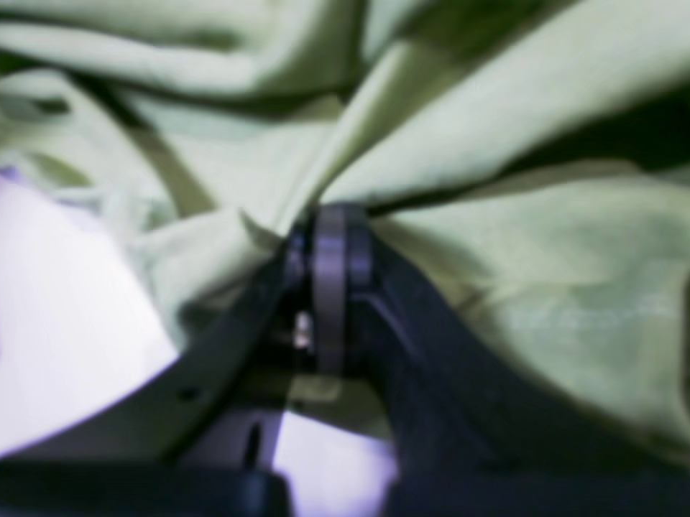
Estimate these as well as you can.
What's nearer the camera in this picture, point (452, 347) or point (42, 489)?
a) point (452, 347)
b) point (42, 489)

b)

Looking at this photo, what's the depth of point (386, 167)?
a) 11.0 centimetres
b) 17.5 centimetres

a)

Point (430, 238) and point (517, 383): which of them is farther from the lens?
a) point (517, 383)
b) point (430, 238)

b)

